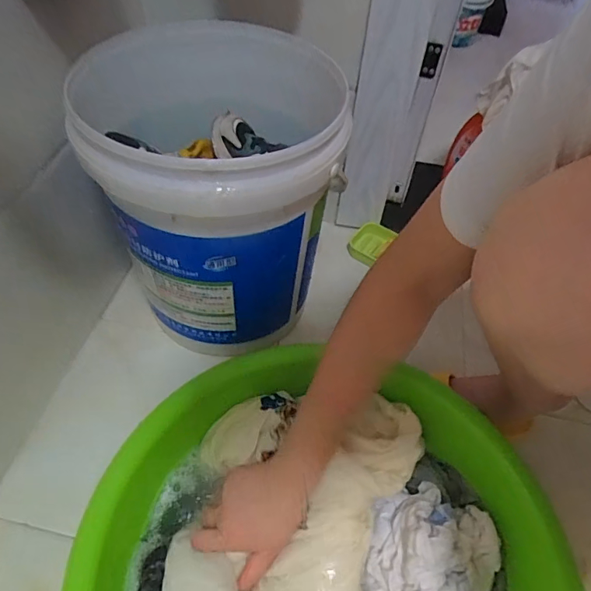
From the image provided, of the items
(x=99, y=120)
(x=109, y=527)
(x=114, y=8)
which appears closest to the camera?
(x=109, y=527)

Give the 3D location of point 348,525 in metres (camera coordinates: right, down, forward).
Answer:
(0.052, 0.224, 0.434)

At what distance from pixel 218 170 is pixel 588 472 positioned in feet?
1.94

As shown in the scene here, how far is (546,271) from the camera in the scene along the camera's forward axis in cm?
21.3

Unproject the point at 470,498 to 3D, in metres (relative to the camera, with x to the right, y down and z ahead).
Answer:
(0.191, 0.223, 0.486)

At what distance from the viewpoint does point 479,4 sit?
1260 millimetres

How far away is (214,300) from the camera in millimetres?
562

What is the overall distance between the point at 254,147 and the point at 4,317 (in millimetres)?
409

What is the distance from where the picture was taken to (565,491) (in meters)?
0.58

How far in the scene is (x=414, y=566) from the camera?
427mm

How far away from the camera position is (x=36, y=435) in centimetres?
60.5

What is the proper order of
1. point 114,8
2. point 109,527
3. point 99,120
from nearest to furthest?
point 109,527, point 114,8, point 99,120

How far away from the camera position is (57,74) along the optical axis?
1.765 feet

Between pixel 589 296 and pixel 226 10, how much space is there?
62.6cm

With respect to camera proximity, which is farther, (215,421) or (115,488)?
(215,421)

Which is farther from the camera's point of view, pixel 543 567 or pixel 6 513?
pixel 6 513

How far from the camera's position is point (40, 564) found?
0.51 metres

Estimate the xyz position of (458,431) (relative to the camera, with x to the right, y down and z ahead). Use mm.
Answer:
(183, 153, 498)

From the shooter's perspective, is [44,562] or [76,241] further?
[76,241]

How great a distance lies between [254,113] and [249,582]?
584 millimetres

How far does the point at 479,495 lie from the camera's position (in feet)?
1.58

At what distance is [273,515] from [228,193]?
12.80 inches

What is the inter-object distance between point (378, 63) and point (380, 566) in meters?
0.64
